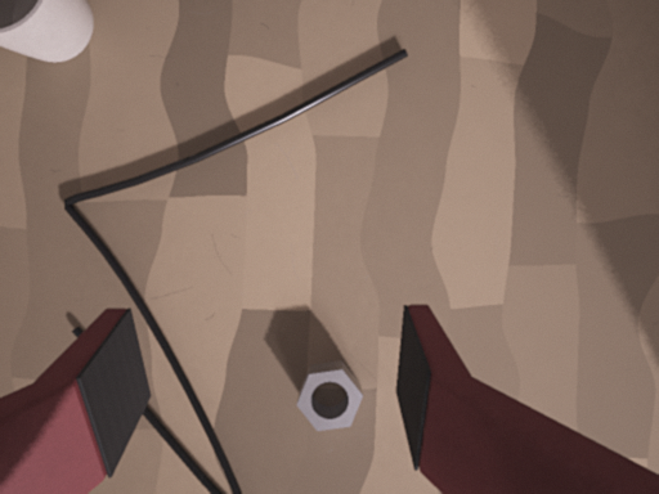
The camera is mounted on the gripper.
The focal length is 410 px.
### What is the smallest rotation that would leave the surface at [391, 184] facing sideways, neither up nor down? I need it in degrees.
around 90 deg

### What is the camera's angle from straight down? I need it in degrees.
around 2 deg

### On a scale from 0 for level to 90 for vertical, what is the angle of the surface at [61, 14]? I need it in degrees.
around 84 deg

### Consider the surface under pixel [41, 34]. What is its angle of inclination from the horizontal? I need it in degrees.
around 85 deg

